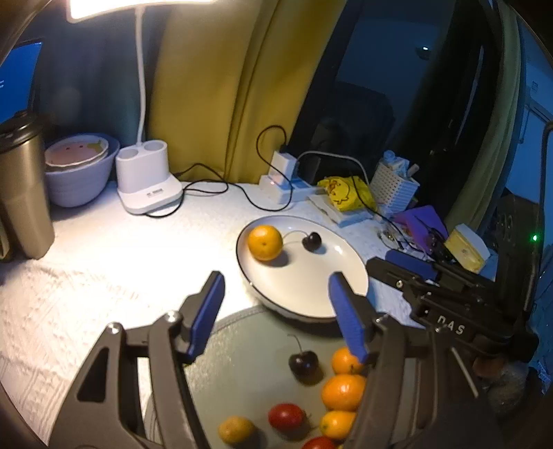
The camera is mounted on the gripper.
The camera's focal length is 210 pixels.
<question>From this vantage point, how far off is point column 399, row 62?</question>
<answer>I'd say 44.6 cm.</answer>
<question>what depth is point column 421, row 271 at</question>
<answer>Depth: 17.2 cm.</answer>
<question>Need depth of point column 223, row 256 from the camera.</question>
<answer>That's 26.3 cm.</answer>
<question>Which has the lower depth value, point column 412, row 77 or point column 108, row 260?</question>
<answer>Looks like point column 108, row 260.</answer>
